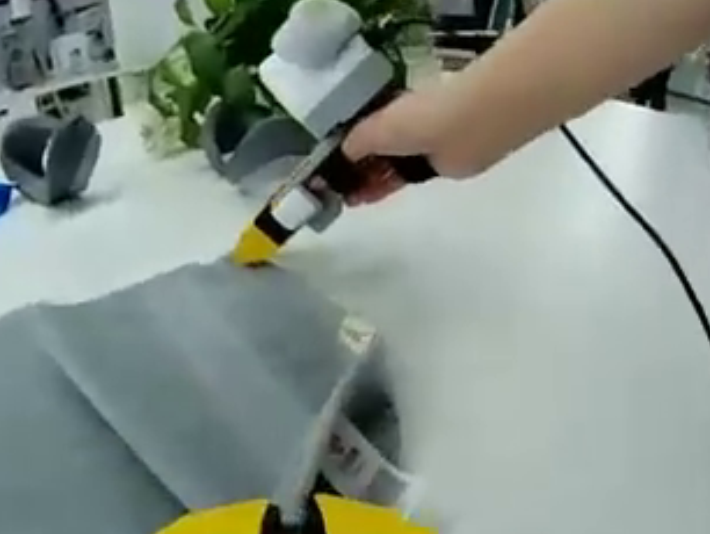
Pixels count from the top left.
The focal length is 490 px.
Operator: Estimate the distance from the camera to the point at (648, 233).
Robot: 445 millimeters
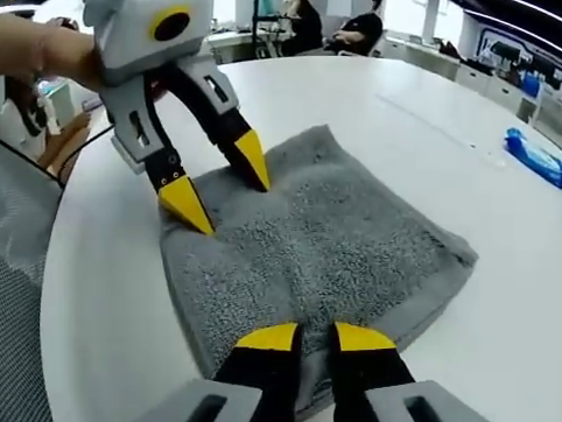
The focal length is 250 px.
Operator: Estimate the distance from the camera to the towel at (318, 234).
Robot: 159 millimeters
